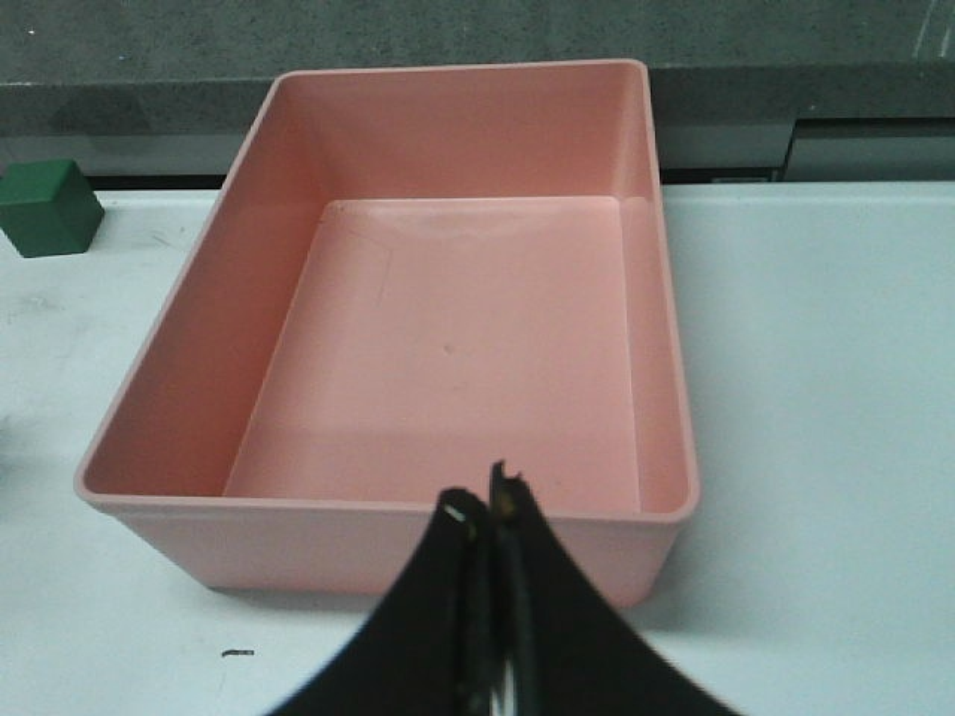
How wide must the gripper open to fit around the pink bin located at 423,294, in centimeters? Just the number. 23.5
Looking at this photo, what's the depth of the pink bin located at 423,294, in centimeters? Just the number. 47.9
